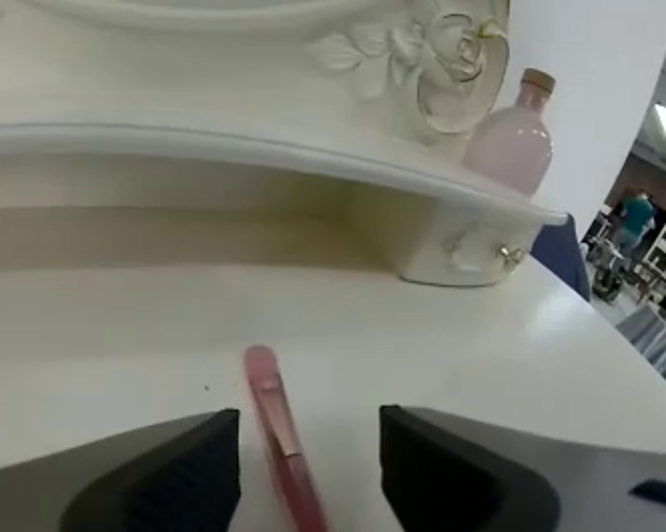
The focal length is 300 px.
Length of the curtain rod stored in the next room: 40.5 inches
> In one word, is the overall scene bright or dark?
Bright
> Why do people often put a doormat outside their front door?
It lets people wipe dirt off their shoes before going inside.
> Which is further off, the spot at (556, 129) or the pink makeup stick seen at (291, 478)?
spot at (556, 129)
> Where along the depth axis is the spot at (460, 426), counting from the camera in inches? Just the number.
2.9
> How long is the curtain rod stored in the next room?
40.5 inches
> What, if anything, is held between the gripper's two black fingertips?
Nothing is gripped yet
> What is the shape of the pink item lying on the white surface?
Long and thin
